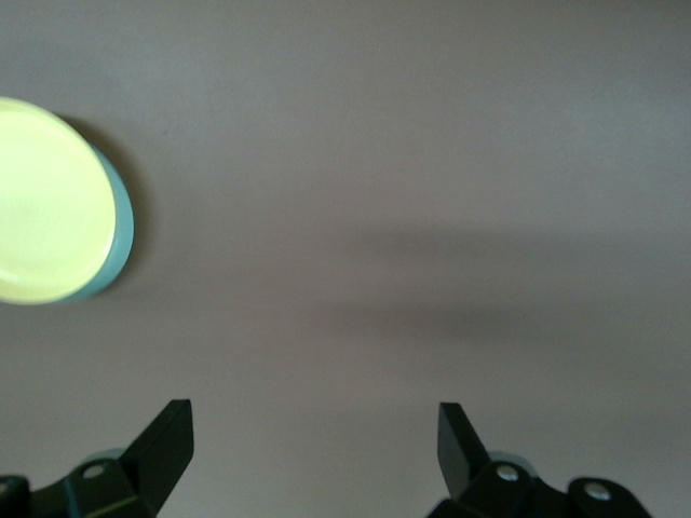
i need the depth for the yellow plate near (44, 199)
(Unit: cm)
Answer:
Approximately 40.0 centimetres.
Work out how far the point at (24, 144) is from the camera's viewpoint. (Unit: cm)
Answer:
38.4 centimetres, roughly.
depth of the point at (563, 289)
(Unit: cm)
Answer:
The depth is 46.0 centimetres.
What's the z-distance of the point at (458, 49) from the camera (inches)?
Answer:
About 15.7 inches from the camera.
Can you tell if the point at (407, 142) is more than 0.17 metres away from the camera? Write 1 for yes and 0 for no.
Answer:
1
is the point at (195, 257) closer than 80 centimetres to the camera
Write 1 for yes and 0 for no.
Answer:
1
